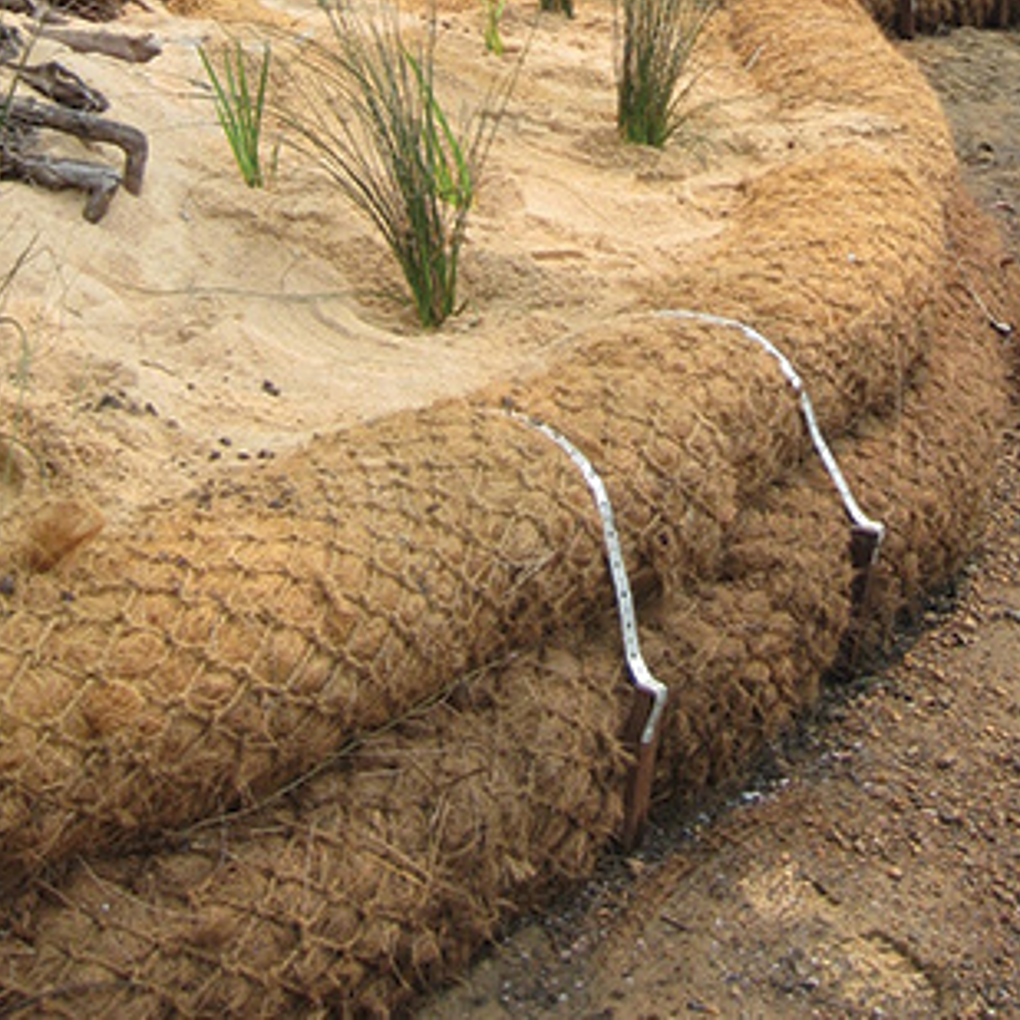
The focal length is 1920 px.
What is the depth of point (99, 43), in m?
3.725
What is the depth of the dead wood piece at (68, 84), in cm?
338.3
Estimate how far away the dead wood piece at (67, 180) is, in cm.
316.4
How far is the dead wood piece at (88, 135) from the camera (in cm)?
328.7
